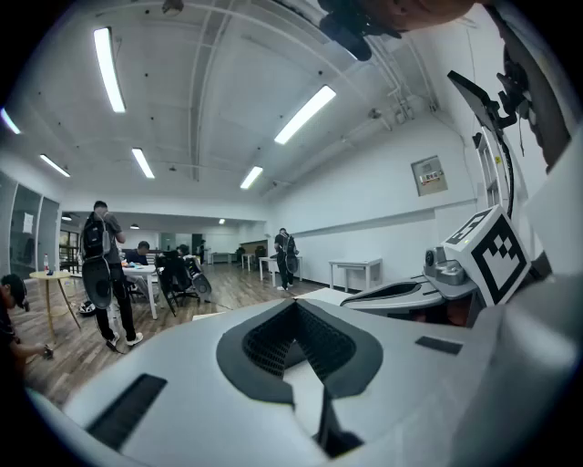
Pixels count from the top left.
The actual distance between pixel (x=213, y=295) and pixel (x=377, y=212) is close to 3.72 m.
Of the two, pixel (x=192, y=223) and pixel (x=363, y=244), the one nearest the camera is pixel (x=363, y=244).
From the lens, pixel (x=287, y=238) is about 3.37 m away.
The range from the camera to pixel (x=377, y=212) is 2.31 m.
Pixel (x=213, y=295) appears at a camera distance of 2.58 m.
